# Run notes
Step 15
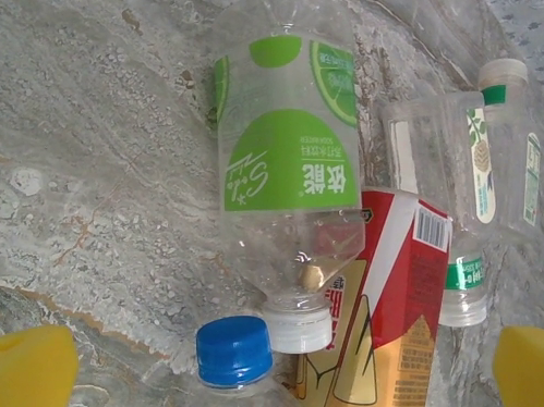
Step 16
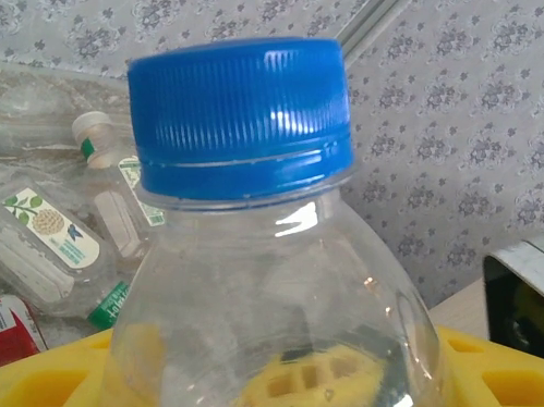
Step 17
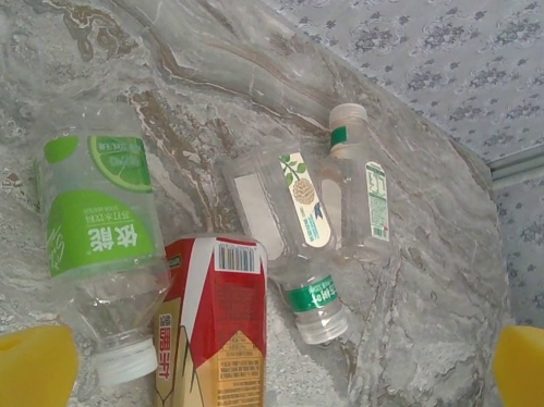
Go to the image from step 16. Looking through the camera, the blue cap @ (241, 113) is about 5.7 centimetres away.
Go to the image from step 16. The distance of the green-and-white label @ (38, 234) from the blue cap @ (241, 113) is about 31.2 centimetres.
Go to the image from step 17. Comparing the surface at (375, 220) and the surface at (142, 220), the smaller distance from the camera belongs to the surface at (142, 220).
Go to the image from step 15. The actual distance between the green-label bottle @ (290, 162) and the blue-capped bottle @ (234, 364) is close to 8.1 centimetres.
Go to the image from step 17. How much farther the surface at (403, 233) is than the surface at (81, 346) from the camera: 26.0 centimetres.
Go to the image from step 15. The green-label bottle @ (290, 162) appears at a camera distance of 17.4 centimetres.
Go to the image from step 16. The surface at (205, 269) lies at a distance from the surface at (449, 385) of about 4.5 centimetres.
